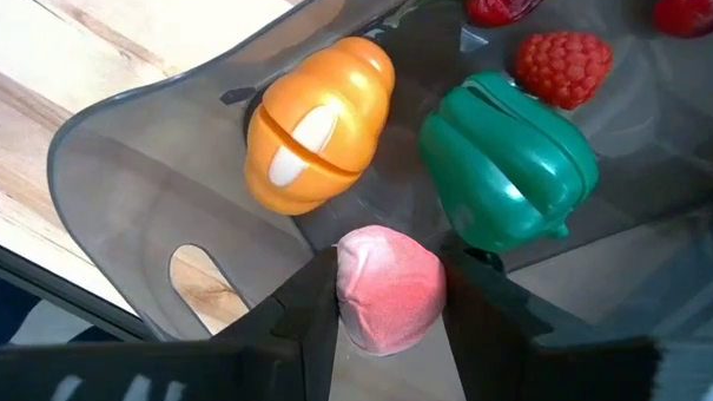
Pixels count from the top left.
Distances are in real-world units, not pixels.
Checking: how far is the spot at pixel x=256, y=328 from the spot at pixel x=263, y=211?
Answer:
11.0 cm
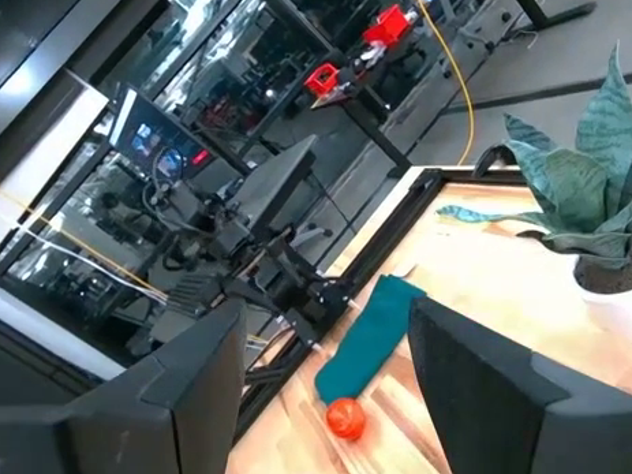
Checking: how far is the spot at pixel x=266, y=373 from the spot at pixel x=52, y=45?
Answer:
337.9 cm
